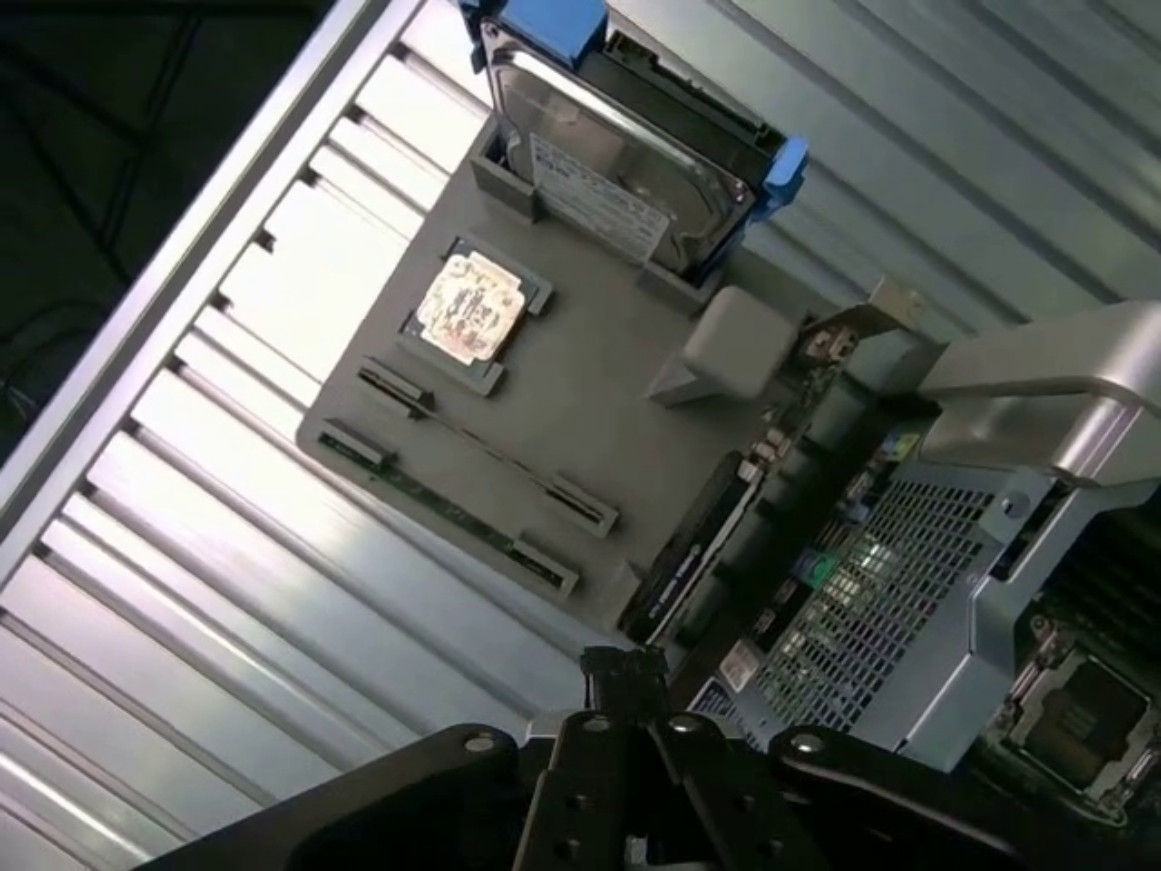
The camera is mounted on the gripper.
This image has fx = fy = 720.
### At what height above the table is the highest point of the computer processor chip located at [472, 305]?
0.9 inches.

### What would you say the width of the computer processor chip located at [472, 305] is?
1.8 inches.

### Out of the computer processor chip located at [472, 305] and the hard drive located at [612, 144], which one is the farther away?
The computer processor chip.

